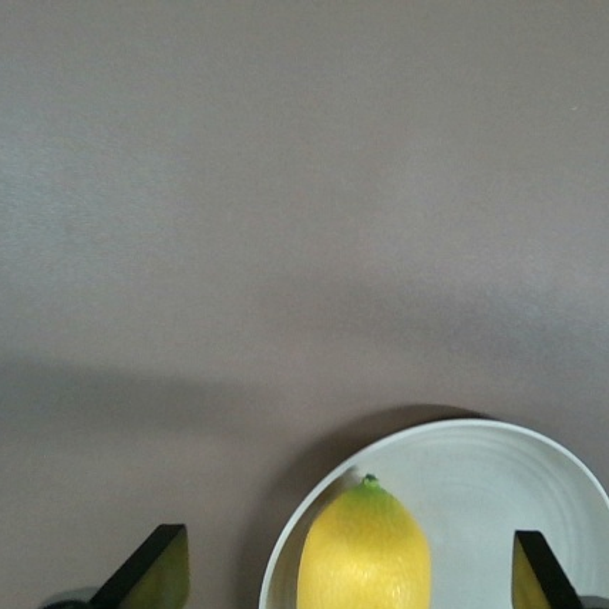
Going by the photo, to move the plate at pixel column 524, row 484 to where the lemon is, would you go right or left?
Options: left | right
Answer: left
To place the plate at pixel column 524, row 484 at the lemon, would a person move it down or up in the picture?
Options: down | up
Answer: down
